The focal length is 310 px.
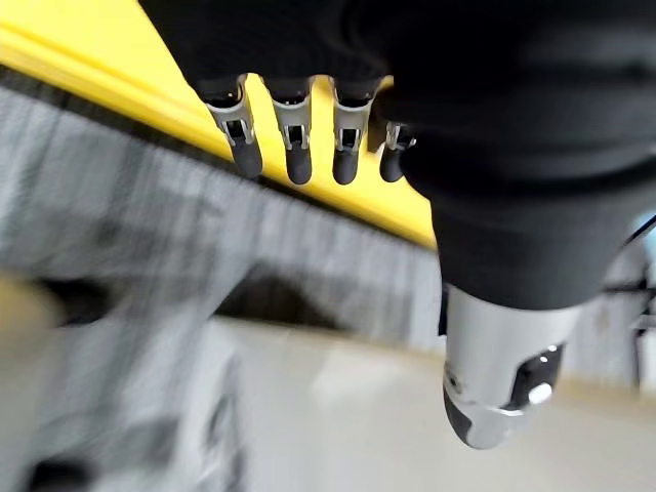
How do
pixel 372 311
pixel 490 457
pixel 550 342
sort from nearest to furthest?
1. pixel 550 342
2. pixel 490 457
3. pixel 372 311

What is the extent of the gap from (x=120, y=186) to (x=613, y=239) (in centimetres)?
64.4

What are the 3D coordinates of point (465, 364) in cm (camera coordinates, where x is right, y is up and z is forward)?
(4.1, -3.5, 10.0)

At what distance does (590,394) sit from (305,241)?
0.622 metres

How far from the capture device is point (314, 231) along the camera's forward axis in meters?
0.720

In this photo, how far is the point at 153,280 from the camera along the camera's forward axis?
532 mm

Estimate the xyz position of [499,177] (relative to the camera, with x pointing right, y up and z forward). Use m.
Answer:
(0.029, 0.014, 0.056)

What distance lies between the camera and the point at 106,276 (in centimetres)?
50.1

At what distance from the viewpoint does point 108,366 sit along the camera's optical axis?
48.3cm

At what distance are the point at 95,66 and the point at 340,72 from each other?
434 mm

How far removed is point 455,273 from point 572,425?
0.084 m

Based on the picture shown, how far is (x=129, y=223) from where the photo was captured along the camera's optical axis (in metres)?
0.531

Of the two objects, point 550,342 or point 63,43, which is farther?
point 63,43

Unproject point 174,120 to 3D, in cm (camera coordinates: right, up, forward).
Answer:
(-22.3, 18.4, 42.5)

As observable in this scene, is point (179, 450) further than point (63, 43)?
Yes

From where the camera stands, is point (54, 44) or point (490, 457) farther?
point (54, 44)

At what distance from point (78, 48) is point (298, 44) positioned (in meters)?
0.438

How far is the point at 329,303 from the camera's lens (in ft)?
2.350

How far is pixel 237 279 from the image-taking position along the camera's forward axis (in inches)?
24.03

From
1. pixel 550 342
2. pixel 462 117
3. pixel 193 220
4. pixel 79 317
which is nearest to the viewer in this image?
pixel 462 117

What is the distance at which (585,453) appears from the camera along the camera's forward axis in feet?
0.348

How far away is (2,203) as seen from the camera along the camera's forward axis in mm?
457

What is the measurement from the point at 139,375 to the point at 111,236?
0.763ft
